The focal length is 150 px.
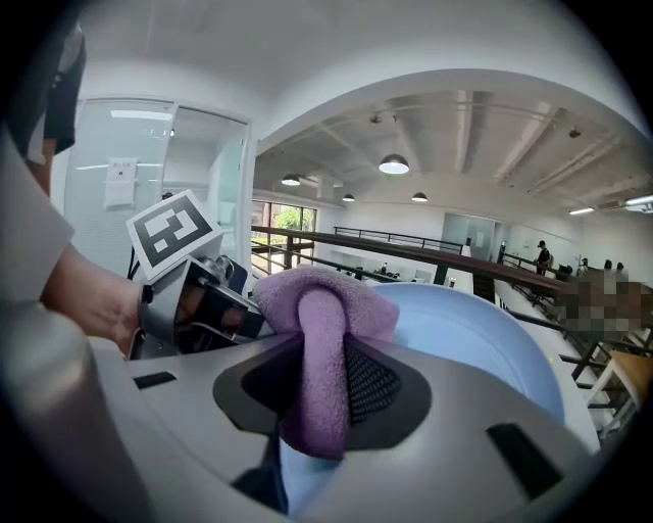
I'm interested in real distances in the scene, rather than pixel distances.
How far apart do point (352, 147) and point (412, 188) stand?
10.008 feet

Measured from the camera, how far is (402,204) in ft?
19.583

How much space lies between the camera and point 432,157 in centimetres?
390.0

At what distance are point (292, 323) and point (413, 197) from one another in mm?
5890

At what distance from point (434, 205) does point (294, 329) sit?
7.010 metres

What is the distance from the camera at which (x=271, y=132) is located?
1538 mm

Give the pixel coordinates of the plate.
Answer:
(480,336)

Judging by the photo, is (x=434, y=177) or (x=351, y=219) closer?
(x=434, y=177)

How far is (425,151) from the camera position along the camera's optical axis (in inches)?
144.81

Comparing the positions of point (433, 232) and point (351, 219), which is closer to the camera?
point (433, 232)

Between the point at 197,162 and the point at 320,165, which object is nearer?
the point at 197,162

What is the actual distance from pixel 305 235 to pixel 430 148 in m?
4.975

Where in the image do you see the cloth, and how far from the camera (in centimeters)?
(321,353), 9.9 centimeters

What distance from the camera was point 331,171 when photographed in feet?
19.278

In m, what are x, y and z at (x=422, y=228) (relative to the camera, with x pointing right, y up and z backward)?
(4.010, 1.329, -5.663)

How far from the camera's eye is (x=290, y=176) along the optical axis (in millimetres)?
4051

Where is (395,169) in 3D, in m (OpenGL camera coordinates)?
(1.209, 1.583, -2.306)

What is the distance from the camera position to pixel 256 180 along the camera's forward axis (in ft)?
15.207

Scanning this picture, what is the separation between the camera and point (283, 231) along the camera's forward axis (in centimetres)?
164.7
